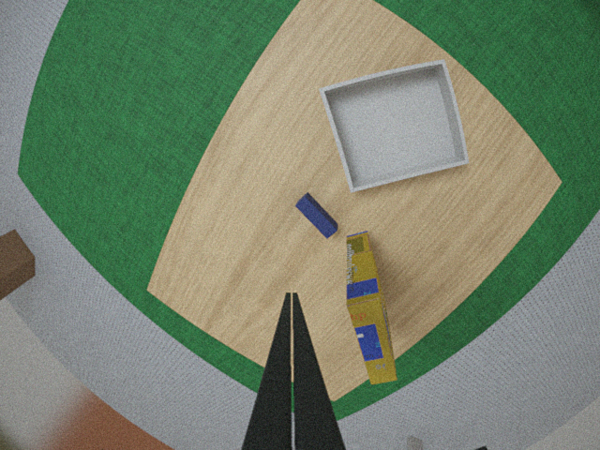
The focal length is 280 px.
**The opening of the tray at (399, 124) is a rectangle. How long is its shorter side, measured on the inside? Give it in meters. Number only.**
0.103

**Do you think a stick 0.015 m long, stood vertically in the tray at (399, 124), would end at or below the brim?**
Yes.

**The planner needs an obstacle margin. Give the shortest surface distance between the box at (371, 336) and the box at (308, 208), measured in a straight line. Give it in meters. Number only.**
0.019

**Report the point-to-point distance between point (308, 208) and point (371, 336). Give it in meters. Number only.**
0.153

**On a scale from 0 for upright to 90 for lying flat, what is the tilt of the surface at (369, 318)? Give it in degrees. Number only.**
90

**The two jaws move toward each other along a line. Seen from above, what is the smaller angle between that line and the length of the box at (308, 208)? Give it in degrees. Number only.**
45

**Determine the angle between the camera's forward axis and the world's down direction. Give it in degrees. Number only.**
23

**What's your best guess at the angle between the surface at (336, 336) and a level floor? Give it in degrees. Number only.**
0

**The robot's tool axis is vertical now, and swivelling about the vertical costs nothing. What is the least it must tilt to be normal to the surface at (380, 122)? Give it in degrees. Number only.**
0

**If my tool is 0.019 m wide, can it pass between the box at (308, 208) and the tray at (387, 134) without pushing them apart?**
Yes.

